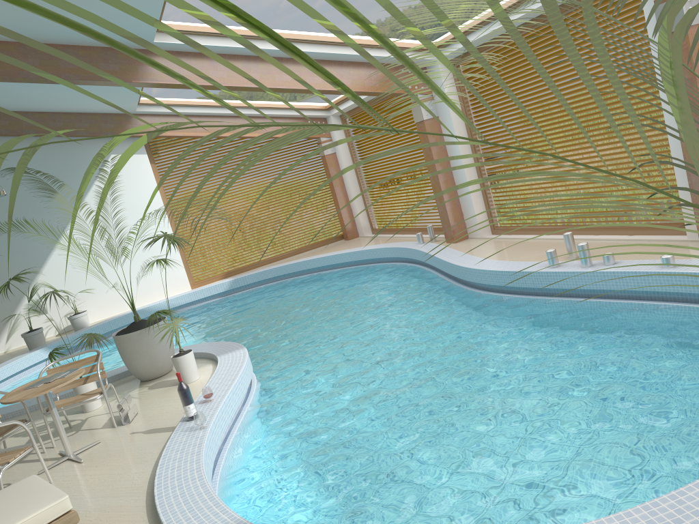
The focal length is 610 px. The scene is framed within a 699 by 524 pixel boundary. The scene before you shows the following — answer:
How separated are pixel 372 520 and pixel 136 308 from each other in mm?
10682

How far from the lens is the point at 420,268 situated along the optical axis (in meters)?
10.7

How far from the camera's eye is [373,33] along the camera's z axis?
0.39 m

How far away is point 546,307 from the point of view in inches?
262

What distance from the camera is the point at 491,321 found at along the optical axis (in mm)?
6713

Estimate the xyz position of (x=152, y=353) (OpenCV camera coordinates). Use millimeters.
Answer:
(-2324, 1083, 7144)

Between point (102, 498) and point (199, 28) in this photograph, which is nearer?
point (102, 498)

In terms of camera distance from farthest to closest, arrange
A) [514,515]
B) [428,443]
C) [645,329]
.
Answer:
[645,329] > [428,443] > [514,515]

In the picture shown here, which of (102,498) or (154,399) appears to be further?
(154,399)

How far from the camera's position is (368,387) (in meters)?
5.79

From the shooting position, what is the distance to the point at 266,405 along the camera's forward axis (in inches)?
240

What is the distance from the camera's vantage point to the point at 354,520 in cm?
371

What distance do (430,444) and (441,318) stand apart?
3065mm

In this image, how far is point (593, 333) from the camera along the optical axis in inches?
219

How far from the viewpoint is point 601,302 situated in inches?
249

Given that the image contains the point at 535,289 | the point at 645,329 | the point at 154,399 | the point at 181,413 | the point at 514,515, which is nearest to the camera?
the point at 514,515

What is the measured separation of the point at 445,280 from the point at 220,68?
462cm

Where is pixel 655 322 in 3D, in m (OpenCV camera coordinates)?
(2.74, 0.54, 5.42)

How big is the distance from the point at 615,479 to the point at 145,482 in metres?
3.20

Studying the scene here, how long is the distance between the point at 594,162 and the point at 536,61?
846 centimetres

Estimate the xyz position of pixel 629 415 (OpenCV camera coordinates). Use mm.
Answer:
(1856, 1020, 4010)

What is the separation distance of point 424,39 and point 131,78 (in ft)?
29.6

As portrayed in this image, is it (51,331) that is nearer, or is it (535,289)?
(535,289)
